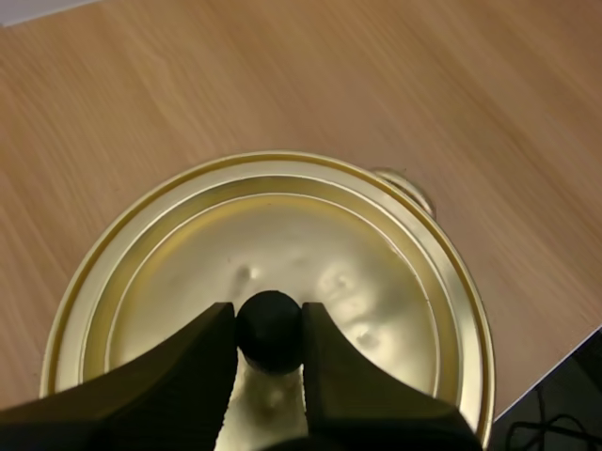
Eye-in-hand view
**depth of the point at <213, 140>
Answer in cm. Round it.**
It's roughly 28 cm from the lens.

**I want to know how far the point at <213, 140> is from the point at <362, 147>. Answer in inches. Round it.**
5 in

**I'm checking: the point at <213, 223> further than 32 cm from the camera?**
Nope.

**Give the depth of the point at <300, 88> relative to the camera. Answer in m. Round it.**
Roughly 0.31 m.

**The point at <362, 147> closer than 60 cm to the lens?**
Yep.

